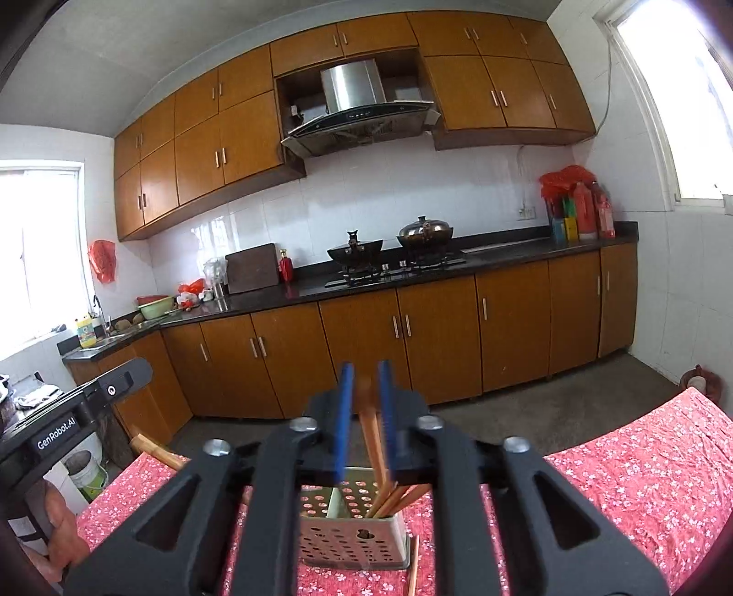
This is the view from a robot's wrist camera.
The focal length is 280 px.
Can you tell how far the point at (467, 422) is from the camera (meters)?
1.21
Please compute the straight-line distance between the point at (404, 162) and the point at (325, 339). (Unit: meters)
1.16
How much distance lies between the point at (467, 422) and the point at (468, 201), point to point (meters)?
1.28
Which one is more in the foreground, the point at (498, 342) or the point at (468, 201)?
point at (498, 342)
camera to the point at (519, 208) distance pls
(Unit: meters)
1.59
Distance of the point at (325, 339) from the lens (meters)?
1.31
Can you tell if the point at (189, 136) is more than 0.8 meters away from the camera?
yep
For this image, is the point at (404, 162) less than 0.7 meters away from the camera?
nope
